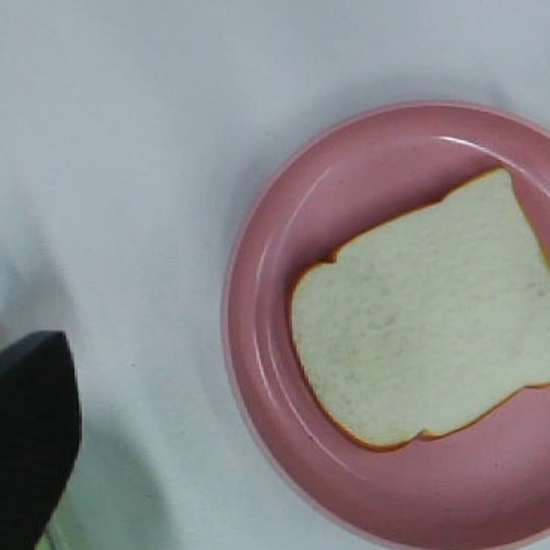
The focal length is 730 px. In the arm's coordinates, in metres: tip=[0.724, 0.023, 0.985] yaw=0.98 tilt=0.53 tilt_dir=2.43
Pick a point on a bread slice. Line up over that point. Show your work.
Bread slice: at (437, 315)
Where the gripper would land: (319, 333)
Gap right in the picture ≈ 0.055 m
Gap up in the picture ≈ 0.009 m
Picture right, in the arm's axes = (cos(yaw), sin(yaw)) = (cos(0.98), sin(0.98)) = (0.557, 0.830)
Picture up, in the arm's axes = (-sin(yaw), cos(yaw)) = (-0.830, 0.557)
Move = gap right × picture right + gap up × picture up = 0.055 × (0.557, 0.830) + 0.009 × (-0.830, 0.557) = (0.023, 0.051) m
Target = tip + move = (0.724, 0.023) + (0.023, 0.051) = (0.747, 0.074) m
Distance to move = √(0.023² + 0.051²) = 0.056 m
Lined up before moving (within 0.02 m)? 0.056 ≥ 0.02, so no
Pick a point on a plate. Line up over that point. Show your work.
Plate: at (483, 488)
Where the gripper would land: (319, 333)
Gap right in the picture ≈ 0.081 m
Gap up in the picture ≈ -0.072 m
Picture right, in the arm's axes = (cos(yaw), sin(yaw)) = (cos(0.98), sin(0.98)) = (0.557, 0.830)
Picture up, in the arm's axes = (-sin(yaw), cos(yaw)) = (-0.830, 0.557)
Move = gap right × picture right + gap up × picture up = 0.081 × (0.557, 0.830) + (-0.072) × (-0.830, 0.557) = (0.105, 0.027) m
Target = tip + move = (0.724, 0.023) + (0.105, 0.027) = (0.829, 0.050) m
Distance to move = √(0.105² + 0.027²) = 0.108 m
Lined up before moving (within 0.02 m)? 0.108 ≥ 0.02, so no
